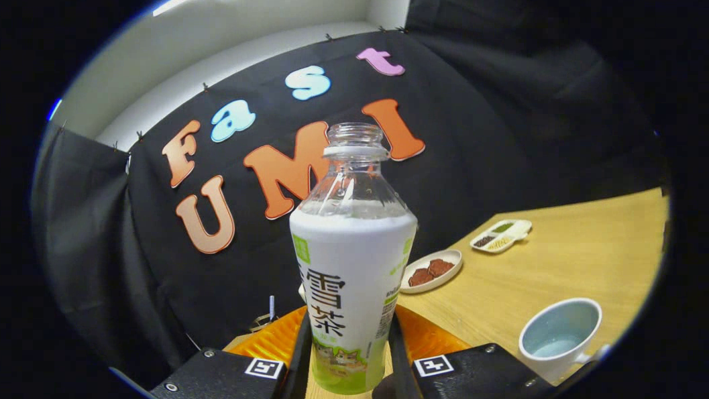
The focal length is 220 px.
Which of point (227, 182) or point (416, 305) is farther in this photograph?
point (227, 182)

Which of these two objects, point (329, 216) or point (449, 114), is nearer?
point (329, 216)

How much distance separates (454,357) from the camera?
62mm

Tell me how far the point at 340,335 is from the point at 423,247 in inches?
26.66

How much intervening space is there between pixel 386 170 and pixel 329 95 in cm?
44.7

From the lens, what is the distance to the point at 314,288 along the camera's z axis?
0.091 metres

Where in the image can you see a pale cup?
(560, 337)

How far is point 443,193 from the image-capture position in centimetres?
76.2

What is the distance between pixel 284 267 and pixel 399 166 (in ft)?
1.882

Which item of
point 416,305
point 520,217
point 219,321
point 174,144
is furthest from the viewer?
point 174,144

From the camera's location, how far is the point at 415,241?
71.7cm

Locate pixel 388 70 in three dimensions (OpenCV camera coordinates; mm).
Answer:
(170, -732, 893)

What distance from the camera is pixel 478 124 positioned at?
831 mm

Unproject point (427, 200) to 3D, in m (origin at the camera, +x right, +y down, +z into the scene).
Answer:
(0.259, 0.000, 0.750)

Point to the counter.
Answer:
[518,286]

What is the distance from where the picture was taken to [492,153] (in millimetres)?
807

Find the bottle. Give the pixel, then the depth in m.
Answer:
(350, 279), 0.083 m

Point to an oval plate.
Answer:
[431,271]

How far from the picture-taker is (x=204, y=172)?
75.8cm

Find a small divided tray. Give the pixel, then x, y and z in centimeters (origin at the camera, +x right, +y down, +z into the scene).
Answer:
(500, 235), at (40.3, 10.6, 50.1)

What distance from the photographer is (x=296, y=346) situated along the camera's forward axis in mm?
85

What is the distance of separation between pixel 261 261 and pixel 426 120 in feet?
2.936
